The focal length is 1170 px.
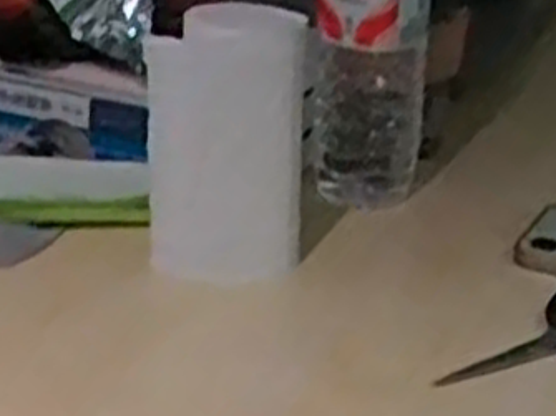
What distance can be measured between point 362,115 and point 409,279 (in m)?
0.130

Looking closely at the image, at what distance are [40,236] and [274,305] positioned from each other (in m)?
0.157

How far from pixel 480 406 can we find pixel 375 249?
0.145 metres

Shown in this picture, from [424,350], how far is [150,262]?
15.6 centimetres

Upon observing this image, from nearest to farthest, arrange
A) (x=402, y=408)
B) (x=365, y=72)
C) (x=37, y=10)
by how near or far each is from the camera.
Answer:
(x=402, y=408), (x=365, y=72), (x=37, y=10)

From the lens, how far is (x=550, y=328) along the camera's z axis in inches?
23.67

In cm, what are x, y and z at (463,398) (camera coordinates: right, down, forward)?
(8.7, 9.0, 55.3)

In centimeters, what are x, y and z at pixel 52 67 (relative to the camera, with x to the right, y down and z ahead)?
(-15.4, -9.6, 79.0)

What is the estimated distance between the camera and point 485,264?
2.172 ft

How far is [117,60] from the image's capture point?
763 millimetres

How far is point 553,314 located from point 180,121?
21.7 cm

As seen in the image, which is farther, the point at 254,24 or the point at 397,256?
the point at 397,256

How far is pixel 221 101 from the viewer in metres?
0.595

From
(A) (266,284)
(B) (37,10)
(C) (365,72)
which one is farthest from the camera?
(B) (37,10)

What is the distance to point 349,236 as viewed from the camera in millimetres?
681

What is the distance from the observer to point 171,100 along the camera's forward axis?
0.602 meters

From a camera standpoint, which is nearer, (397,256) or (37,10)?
(397,256)

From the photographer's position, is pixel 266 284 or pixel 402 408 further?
pixel 266 284

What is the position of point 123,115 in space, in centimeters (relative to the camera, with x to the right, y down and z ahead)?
(-10.3, -6.2, 77.8)

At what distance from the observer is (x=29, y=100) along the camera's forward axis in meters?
0.807

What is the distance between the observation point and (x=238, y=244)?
2.026 feet

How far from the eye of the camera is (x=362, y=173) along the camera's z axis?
742 millimetres

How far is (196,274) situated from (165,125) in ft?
0.269
